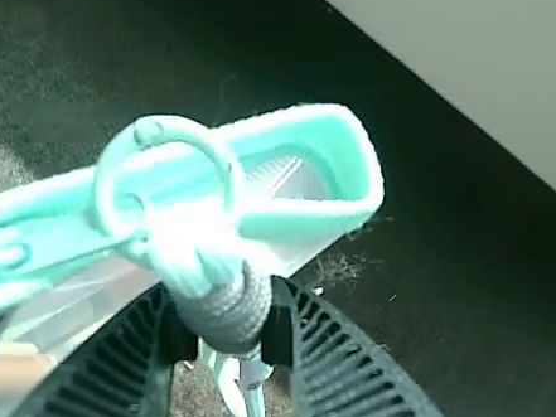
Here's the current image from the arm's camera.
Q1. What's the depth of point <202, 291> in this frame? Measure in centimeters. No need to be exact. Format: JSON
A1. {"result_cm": 10}

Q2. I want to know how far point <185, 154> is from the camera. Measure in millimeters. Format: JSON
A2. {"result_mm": 108}

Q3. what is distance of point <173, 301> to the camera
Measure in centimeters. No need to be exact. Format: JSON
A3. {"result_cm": 11}

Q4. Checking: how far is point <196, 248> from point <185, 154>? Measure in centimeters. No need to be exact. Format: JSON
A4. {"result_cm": 2}

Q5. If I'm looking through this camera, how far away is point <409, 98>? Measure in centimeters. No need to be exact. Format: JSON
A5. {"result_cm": 42}

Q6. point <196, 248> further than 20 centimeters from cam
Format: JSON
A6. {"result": false}

